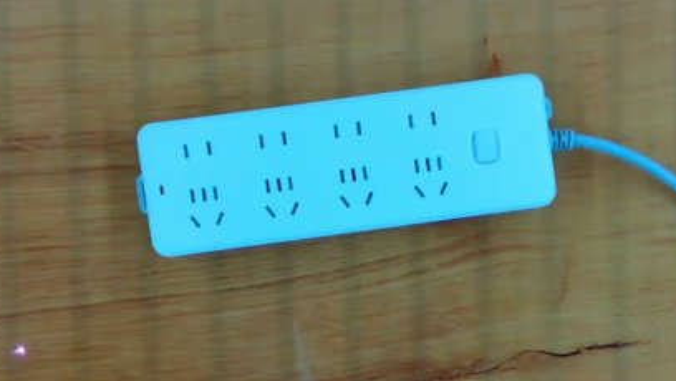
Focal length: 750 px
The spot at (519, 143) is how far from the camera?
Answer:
roughly 412 mm
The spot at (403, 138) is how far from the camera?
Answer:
roughly 412 mm
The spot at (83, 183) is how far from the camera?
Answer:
roughly 440 mm
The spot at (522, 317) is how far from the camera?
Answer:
roughly 438 mm
